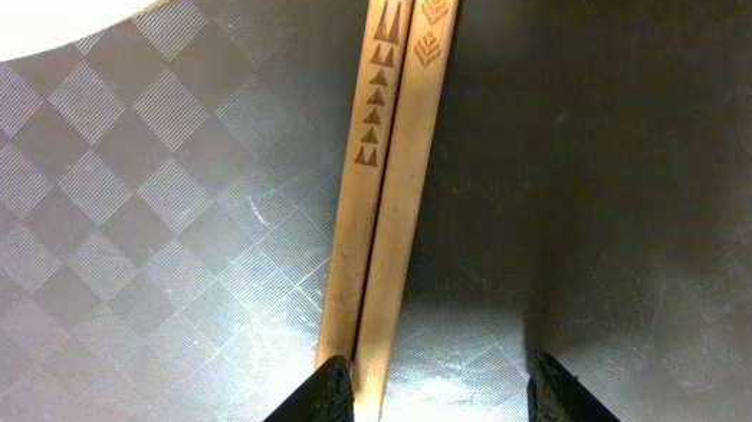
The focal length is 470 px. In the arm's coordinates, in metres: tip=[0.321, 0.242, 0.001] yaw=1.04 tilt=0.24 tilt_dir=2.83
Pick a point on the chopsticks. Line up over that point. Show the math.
Chopsticks: at (393, 170)
Where the gripper would land: (433, 371)
Gap right in the picture ≈ -0.008 m
Gap up in the picture ≈ 0.045 m
Picture right, in the arm's axes = (cos(yaw), sin(yaw)) = (cos(1.04), sin(1.04)) = (0.506, 0.862)
Picture up, in the arm's axes = (-sin(yaw), cos(yaw)) = (-0.862, 0.506)
Move = gap right × picture right + gap up × picture up = -0.008 × (0.506, 0.862) + 0.045 × (-0.862, 0.506) = (-0.043, 0.016) m
Target = tip + move = (0.321, 0.242) + (-0.043, 0.016) = (0.278, 0.258) m
Length of the move = √((-0.043)² + 0.016²) = 0.046 m
Already lined up (within 0.02 m)? 0.046 ≥ 0.02, so no
